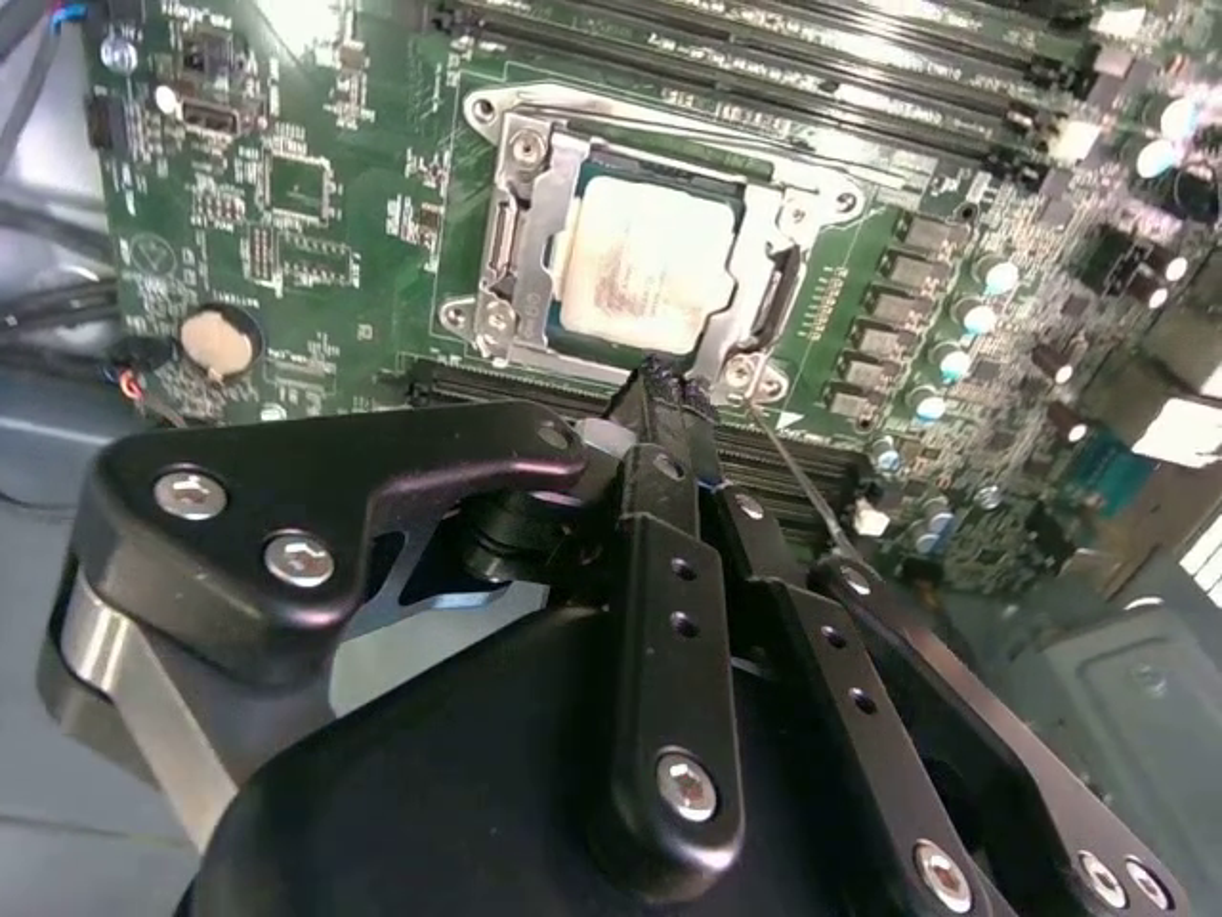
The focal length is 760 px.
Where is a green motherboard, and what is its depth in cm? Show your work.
Position in the image: (319, 167)
Opposite edges: (121, 296), (1180, 296)
Size in pixels = 1180 - 121 = 1059 px
True size ≈ 29.3 cm
Distance = focal length × true size / size in pixels = 760 × 29.3 / 1059 = 21.0 cm
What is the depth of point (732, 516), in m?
0.12
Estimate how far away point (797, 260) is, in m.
0.20
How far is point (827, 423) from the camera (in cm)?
23.0
